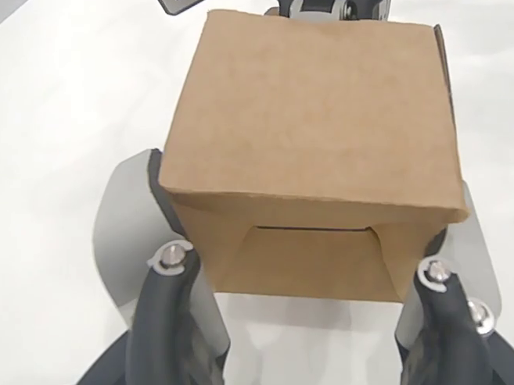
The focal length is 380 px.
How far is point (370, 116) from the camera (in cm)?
10.8
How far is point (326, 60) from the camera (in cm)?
12.1
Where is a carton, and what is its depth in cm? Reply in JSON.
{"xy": [310, 130], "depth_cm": 10.3}
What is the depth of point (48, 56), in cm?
31.4
